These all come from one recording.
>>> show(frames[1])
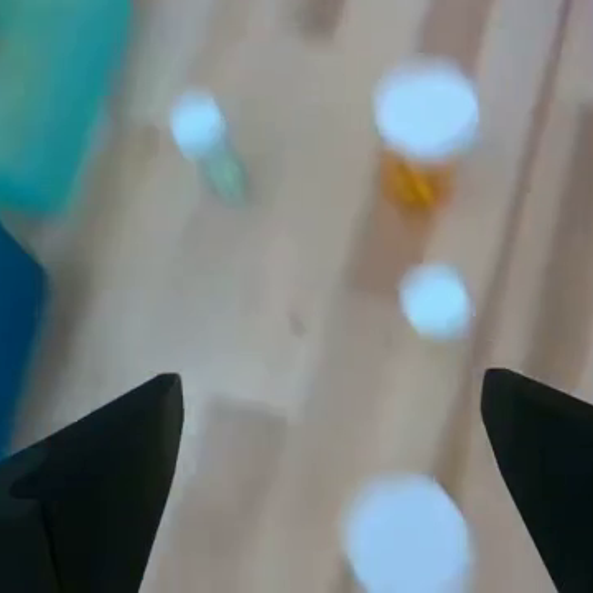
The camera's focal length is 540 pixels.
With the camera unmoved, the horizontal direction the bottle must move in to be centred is right.
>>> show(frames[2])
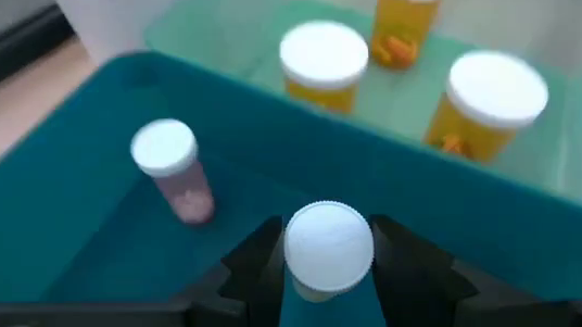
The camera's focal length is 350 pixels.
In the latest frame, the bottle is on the left.
